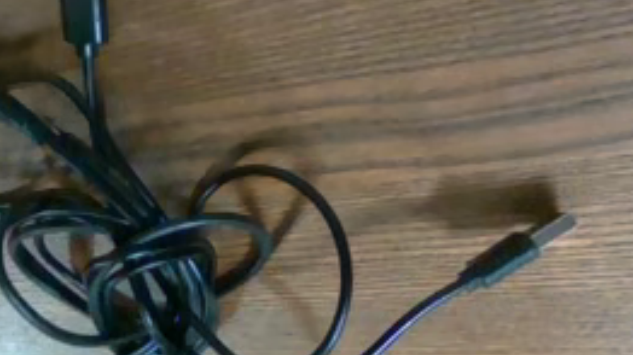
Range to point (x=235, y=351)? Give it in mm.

280

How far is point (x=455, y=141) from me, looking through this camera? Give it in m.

0.233

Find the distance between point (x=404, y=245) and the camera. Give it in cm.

24.8

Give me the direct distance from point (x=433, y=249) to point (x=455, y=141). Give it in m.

0.035

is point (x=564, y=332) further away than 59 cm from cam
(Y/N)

N

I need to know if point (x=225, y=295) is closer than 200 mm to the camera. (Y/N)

N

